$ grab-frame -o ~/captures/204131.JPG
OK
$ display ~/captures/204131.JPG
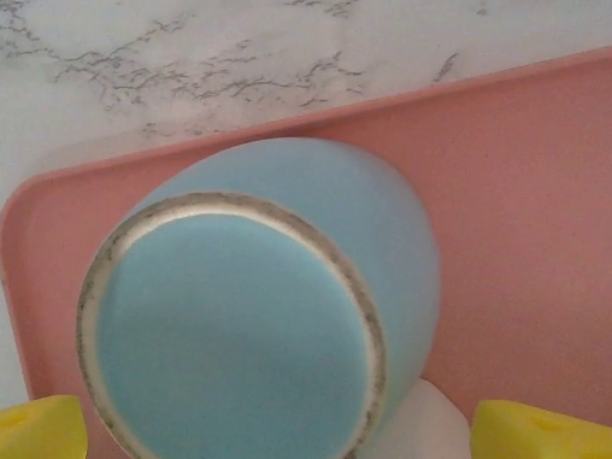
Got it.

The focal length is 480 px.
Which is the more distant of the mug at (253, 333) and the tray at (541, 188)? tray
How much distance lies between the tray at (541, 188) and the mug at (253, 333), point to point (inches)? 4.9
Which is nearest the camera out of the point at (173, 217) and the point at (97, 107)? point at (173, 217)
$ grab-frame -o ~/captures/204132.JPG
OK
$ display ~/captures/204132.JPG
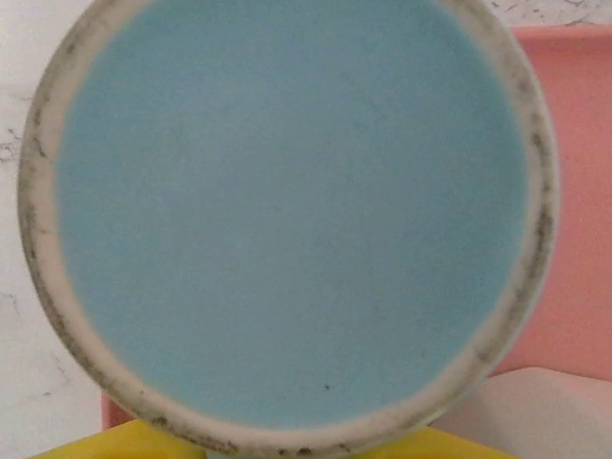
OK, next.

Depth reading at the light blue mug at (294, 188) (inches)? 2.2
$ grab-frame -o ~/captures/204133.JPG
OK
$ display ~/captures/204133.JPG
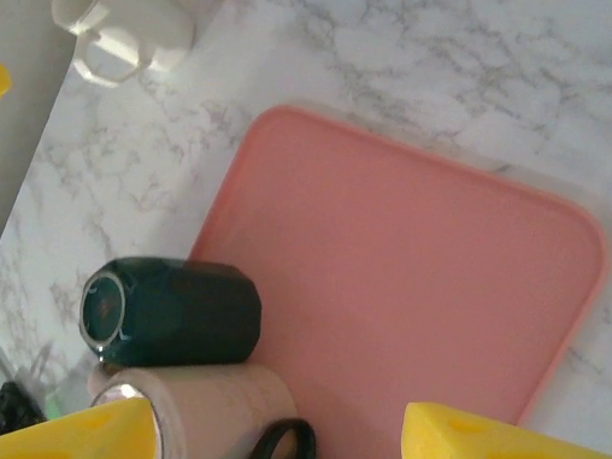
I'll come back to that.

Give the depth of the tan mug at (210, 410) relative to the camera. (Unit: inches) 10.4
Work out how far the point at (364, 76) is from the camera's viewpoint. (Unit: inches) 14.0
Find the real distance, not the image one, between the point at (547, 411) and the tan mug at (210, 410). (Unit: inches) 7.1
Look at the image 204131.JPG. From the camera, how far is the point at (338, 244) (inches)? 3.0
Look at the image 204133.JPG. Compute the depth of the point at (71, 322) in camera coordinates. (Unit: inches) 19.4
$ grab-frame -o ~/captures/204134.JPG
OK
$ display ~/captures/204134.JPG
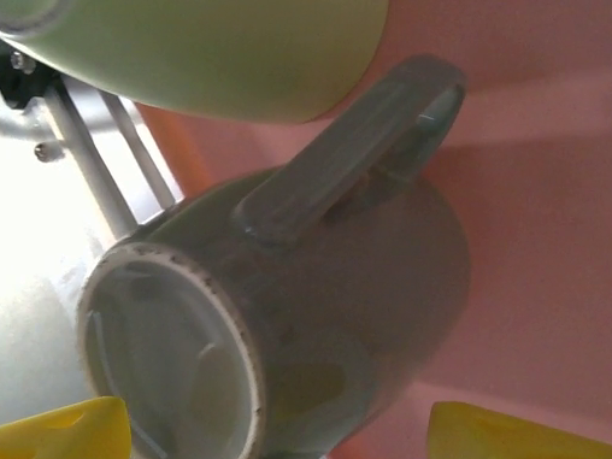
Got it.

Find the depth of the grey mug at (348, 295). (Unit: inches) 3.9
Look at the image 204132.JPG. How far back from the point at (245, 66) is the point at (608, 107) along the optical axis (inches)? 3.6
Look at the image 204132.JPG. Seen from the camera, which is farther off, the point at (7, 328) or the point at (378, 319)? point at (7, 328)
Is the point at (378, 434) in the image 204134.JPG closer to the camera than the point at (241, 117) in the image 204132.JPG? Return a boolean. False
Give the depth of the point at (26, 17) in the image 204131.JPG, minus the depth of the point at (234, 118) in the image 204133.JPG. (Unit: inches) -8.8
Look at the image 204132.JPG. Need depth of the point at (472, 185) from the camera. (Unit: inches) 2.2
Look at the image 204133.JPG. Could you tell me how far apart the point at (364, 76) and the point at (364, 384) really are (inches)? 8.6
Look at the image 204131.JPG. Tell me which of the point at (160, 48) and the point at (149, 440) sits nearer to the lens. point at (149, 440)
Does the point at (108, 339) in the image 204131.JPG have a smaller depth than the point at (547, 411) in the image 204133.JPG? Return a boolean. True
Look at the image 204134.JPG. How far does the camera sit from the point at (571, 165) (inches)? 5.6
